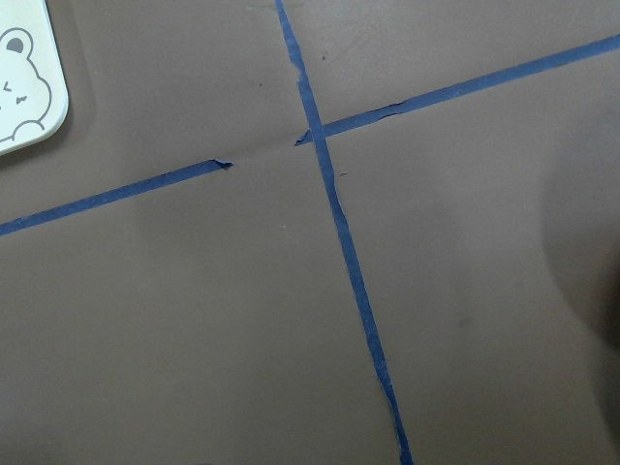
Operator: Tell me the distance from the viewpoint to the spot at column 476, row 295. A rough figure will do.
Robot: 34 cm.
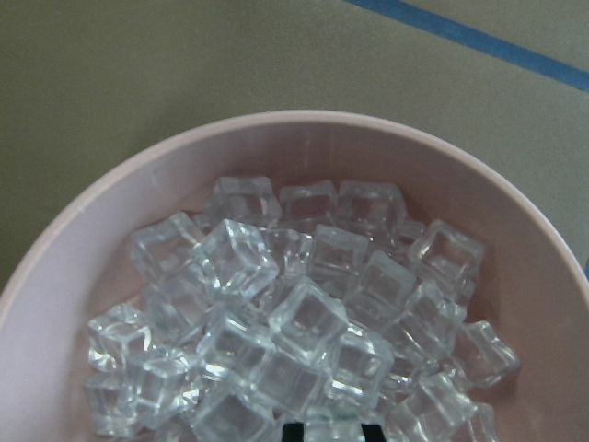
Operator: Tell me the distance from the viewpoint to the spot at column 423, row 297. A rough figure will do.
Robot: 17 cm.
